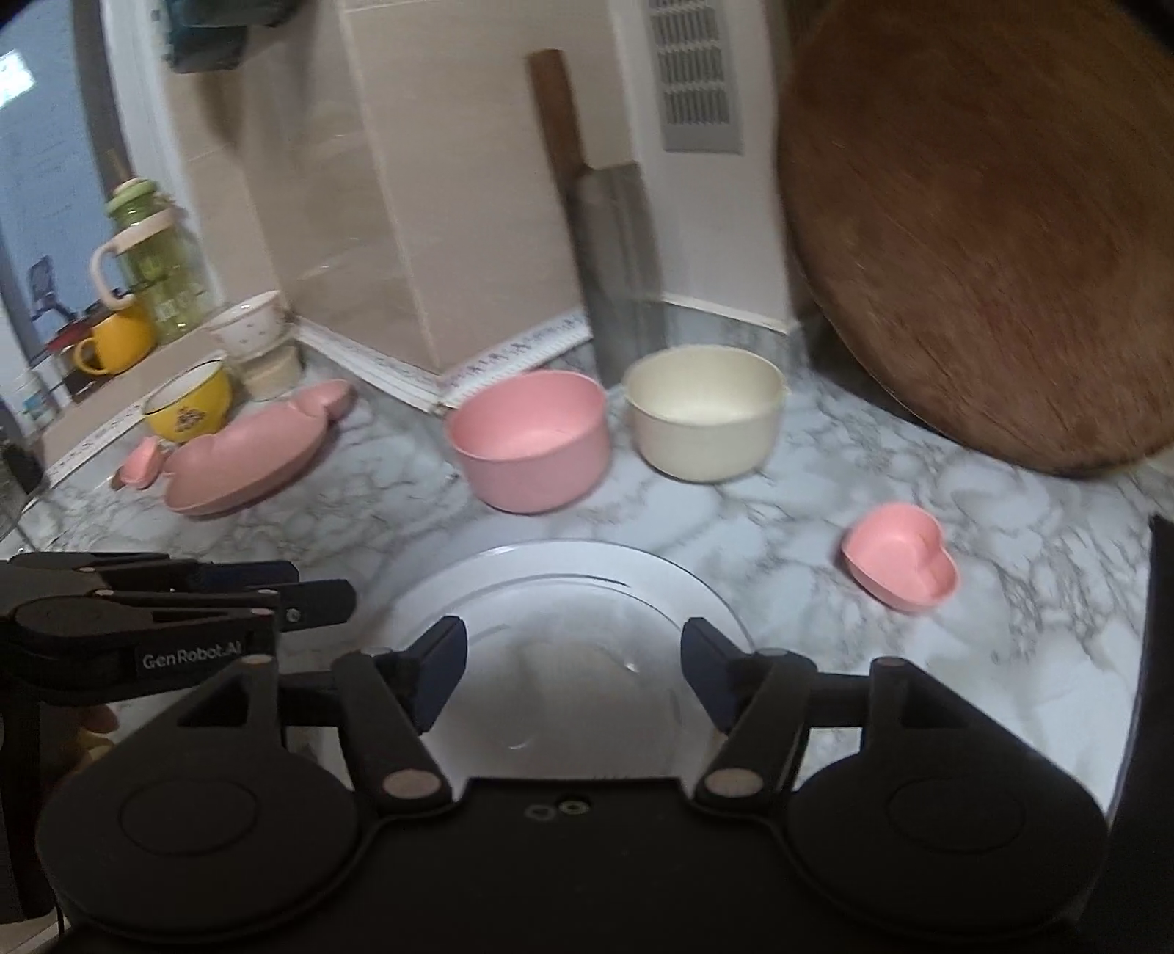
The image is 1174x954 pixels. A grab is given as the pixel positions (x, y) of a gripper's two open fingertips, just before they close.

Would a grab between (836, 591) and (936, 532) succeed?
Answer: Yes

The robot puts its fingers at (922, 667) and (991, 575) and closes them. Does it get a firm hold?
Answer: No

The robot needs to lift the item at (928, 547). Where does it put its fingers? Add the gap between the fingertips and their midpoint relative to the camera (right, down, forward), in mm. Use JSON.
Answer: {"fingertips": [[833, 542], [966, 596]], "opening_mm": 90, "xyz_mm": [188, 40, 275]}

